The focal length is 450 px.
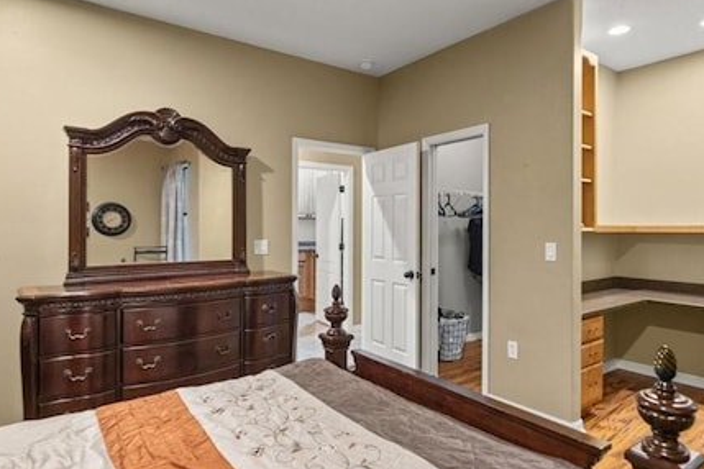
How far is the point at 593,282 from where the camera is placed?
402 centimetres

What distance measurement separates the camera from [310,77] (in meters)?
4.04

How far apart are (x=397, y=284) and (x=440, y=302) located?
1299mm

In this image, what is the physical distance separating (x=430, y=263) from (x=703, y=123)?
253 centimetres

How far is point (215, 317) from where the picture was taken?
9.69 ft

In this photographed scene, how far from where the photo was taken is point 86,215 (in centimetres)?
304

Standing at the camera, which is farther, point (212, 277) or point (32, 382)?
point (212, 277)

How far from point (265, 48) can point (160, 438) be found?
3.24 m

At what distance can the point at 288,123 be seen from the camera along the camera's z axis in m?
3.91

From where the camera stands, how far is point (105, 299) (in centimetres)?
260

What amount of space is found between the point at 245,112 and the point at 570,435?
10.8 feet

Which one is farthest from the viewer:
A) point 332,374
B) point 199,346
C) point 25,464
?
point 199,346

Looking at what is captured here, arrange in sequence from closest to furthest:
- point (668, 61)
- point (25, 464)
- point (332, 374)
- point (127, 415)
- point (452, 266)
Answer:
1. point (25, 464)
2. point (127, 415)
3. point (332, 374)
4. point (668, 61)
5. point (452, 266)

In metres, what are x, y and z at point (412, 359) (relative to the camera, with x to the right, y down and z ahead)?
(0.53, 1.07, 3.82)

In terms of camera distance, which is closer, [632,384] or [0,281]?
[0,281]

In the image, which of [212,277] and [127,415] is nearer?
[127,415]

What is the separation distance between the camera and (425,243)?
12.7ft

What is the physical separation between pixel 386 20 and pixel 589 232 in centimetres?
238

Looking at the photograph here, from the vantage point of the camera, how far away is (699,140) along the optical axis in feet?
11.8

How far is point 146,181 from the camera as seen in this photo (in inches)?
127

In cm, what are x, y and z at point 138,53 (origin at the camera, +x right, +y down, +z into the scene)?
(-148, -127, 323)

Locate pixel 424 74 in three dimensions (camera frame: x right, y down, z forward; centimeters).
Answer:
(65, -141, 393)

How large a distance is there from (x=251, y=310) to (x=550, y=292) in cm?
201
